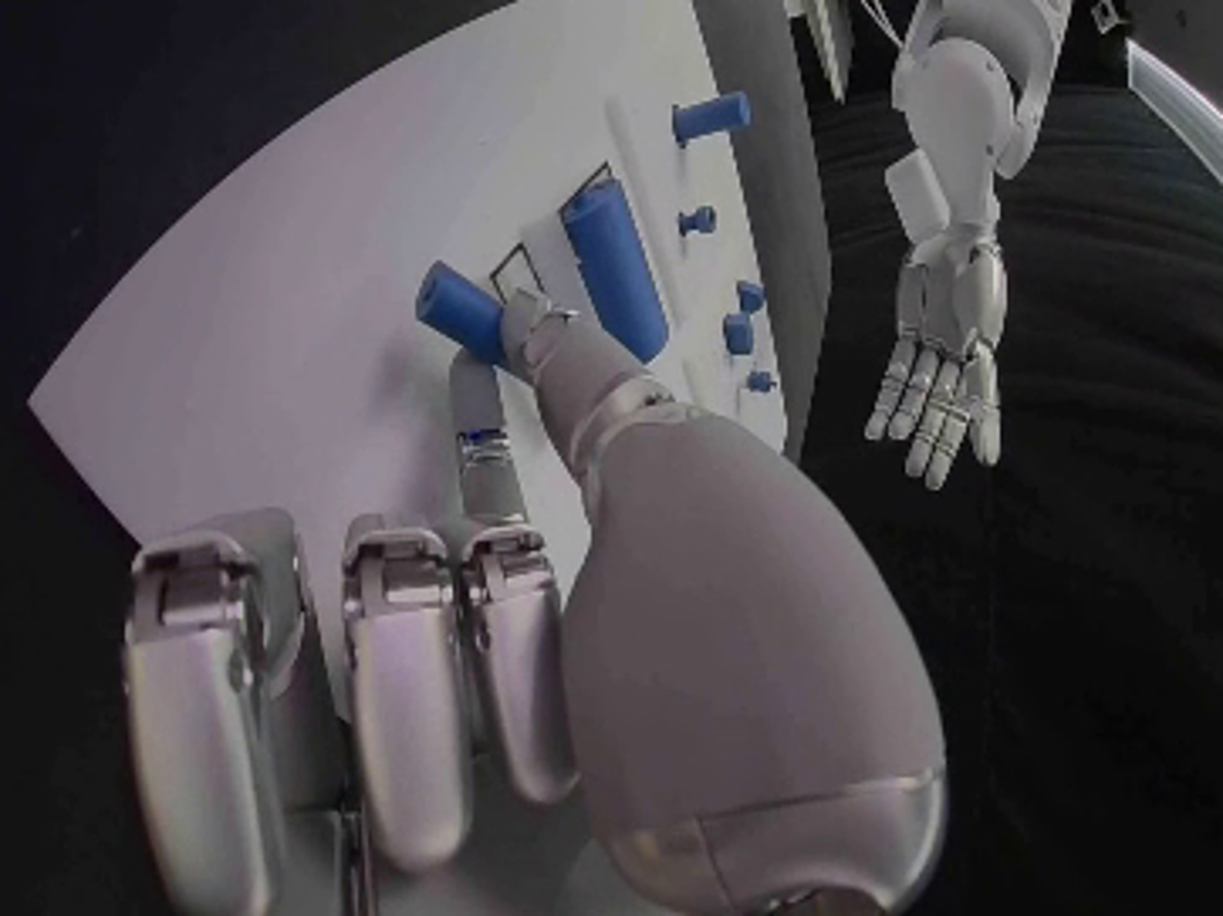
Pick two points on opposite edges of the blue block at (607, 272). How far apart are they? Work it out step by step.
Physical span ≈ 2.6 cm
Opposite edges: (585, 280), (646, 258)
Span in the image = sqrt((646 - 585)^2 + (280 - 258)^2) = 65 px
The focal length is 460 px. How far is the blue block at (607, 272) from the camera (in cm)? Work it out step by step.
Distance from the camera = focal length * physical span / span in the image = 460 * 2.6 / 65 = 18.4 cm
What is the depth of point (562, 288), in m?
0.185
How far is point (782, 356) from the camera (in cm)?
45.0
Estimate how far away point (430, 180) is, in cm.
13.8
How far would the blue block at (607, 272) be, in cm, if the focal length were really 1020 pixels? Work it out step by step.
Distance from the camera = focal length * physical span / span in the image = 1020 * 2.6 / 65 = 40.8 cm
